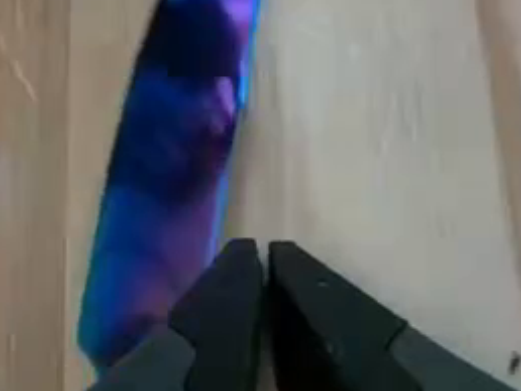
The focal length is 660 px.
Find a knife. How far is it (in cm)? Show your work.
Pixel: (174, 148)
Edge pixels: (125, 100), (236, 122)
Size in pixels = √((236 − 125)² + (122 − 100)²) = 113 px
Real size ≈ 2.1 cm
Depth = focal length × real size / size in pixels = 660 × 2.1 / 113 = 12.3 cm
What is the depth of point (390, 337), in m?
0.071
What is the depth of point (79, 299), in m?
0.116
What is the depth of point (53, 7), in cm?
13.5
